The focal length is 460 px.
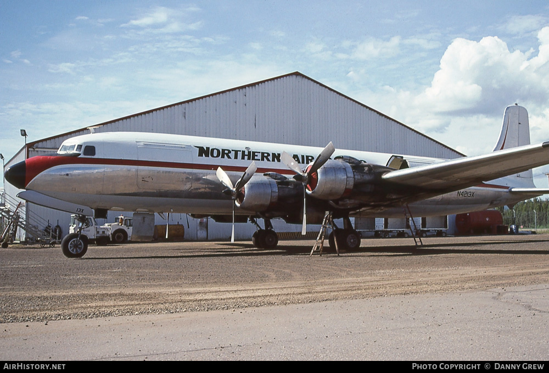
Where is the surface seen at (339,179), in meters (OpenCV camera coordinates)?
(2.21, -0.24, 15.57)

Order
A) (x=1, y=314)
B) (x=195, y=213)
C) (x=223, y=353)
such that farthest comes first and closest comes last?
(x=195, y=213)
(x=1, y=314)
(x=223, y=353)

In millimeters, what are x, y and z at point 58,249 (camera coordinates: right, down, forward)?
(-10362, 3028, 21844)

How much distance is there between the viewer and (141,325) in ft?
18.3

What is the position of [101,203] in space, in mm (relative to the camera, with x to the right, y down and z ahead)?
(-5951, 587, 15695)

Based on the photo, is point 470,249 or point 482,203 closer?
point 470,249

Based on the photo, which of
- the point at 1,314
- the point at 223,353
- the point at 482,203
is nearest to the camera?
the point at 223,353

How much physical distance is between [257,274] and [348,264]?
3.19 meters

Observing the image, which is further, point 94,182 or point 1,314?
point 94,182

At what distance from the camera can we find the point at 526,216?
54.0m

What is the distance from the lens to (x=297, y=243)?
1060 inches

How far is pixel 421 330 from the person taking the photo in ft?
17.0

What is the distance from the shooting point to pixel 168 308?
670 centimetres

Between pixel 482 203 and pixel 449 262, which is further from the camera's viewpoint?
pixel 482 203

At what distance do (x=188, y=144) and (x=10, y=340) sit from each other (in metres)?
13.2

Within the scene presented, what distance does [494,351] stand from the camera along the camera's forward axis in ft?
14.2

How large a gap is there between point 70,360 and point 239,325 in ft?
6.59

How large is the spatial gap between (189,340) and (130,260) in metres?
10.2

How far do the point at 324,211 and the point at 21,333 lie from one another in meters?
12.7

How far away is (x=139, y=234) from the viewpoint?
56.2 feet

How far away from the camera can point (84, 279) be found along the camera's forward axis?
963 centimetres

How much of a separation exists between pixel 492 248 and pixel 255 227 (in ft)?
62.2

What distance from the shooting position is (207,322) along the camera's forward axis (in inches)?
226
